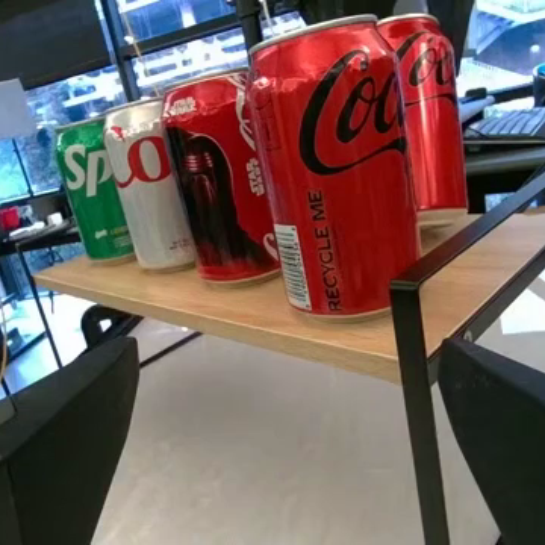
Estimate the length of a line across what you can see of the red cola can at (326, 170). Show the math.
Physical span ~ 6.0 cm
Edges: (264, 179), (409, 159)
Span in the image = sqrt((409 - 264)**2 + (179 - 159)**2) = 146 px
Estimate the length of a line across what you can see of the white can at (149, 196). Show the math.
Physical span ~ 11.9 cm
Edges: (129, 103), (166, 270)
Span in the image = sqrt((166 - 129)**2 + (270 - 103)**2) = 171 px
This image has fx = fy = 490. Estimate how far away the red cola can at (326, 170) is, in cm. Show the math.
Depth = focal length * physical span / span in the image = 490 * 6.0 / 146 = 20.1 cm
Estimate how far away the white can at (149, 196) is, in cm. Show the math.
Depth = focal length * physical span / span in the image = 490 * 11.9 / 171 = 34.1 cm
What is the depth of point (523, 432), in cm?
7.6
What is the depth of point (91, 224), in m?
0.414
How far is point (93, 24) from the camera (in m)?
3.052
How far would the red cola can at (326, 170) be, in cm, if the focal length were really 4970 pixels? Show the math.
Depth = focal length * physical span / span in the image = 4970 * 6.0 / 146 = 204.2 cm
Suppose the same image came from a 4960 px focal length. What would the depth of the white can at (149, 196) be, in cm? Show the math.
Depth = focal length * physical span / span in the image = 4960 * 11.9 / 171 = 345.2 cm
